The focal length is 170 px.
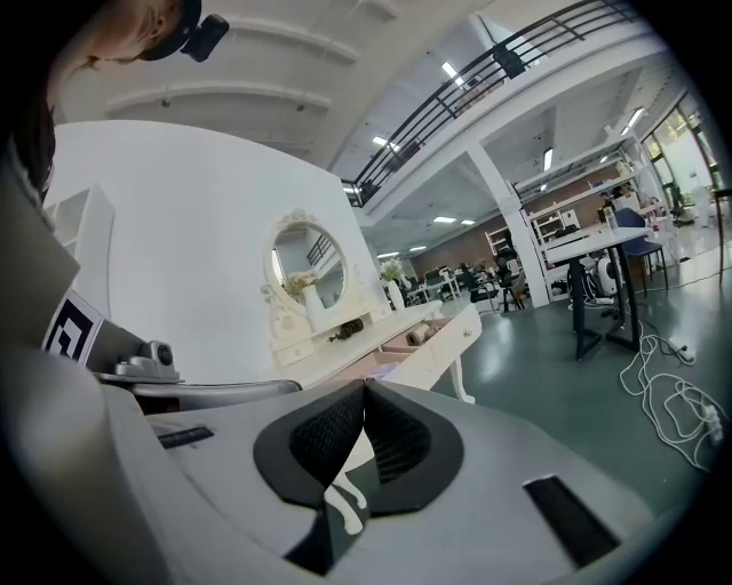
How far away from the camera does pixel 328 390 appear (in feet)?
0.312

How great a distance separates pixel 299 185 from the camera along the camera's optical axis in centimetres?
109.2

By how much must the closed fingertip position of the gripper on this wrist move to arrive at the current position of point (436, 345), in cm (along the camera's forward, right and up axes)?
(40.9, 22.7, -12.0)

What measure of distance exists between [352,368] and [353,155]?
18.056 ft

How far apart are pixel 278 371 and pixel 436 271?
5720mm

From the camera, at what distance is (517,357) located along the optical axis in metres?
1.148

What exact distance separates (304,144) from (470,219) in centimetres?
566.6

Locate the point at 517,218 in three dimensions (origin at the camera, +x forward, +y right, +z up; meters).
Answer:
(1.654, 1.876, 0.915)

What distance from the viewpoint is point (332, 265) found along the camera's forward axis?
111.5 centimetres

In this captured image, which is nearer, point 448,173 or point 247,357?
point 247,357

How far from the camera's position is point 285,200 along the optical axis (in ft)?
3.279

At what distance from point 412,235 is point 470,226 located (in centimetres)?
208.2

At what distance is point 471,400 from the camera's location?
912 millimetres

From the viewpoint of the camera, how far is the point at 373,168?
137.75 inches

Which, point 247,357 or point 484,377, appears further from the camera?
point 484,377

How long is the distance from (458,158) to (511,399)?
9.498 ft

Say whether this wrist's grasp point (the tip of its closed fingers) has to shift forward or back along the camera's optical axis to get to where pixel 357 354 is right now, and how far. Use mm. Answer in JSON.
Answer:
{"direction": "forward", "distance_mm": 471}

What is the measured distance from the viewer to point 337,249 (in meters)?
1.135

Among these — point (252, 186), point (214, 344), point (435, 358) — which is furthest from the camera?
point (252, 186)

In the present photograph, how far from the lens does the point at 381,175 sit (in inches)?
134.50

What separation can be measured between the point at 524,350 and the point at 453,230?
198.44 inches

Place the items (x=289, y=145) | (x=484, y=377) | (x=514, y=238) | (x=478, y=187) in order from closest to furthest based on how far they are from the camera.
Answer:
(x=484, y=377)
(x=514, y=238)
(x=478, y=187)
(x=289, y=145)

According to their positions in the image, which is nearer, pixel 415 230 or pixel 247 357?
pixel 247 357

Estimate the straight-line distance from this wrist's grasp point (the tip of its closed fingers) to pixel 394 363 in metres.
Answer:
0.456

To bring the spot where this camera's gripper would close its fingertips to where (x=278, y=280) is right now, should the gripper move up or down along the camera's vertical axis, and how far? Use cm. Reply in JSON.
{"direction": "up", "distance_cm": 11.4}

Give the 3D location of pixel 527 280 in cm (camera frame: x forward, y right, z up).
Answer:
(177.8, 210.6, 14.8)

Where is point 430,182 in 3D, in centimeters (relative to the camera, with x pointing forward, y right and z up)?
(252.3, 106.3, 185.0)
